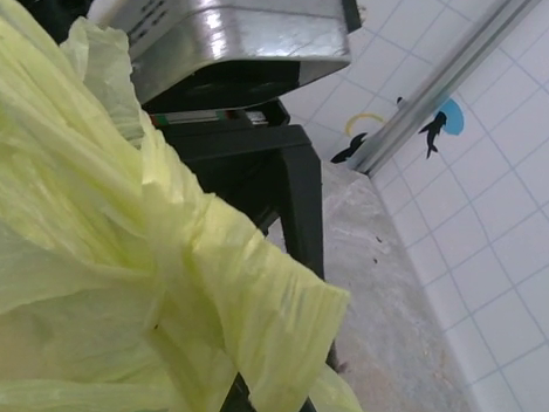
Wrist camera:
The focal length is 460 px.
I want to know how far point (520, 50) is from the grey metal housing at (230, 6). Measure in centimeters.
71.5 cm
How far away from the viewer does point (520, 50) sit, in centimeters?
67.3 cm
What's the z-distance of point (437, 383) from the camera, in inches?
21.7 in
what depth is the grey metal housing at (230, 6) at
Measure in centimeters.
8.5 cm
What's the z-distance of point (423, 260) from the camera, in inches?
28.6 in
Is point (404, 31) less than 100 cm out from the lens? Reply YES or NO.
YES
